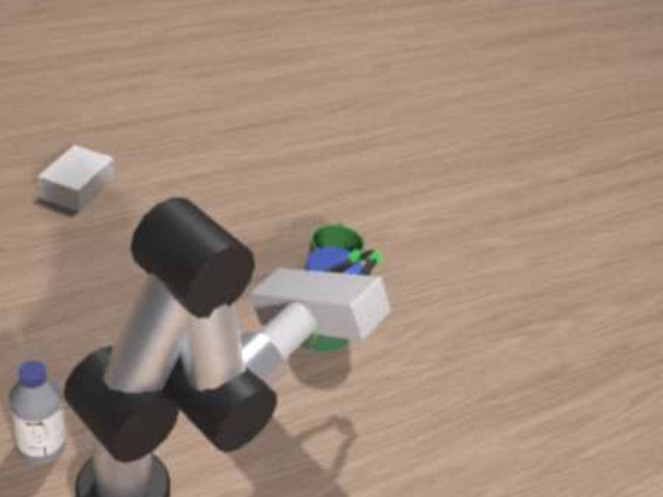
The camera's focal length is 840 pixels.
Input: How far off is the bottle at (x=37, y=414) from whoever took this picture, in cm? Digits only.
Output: 90.0
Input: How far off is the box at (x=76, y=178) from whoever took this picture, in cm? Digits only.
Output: 132.7
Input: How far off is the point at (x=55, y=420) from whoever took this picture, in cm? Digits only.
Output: 92.6
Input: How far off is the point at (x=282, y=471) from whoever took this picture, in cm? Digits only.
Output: 100.4
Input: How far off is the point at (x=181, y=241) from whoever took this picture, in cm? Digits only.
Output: 74.9
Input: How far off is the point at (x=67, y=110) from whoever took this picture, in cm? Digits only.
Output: 156.2
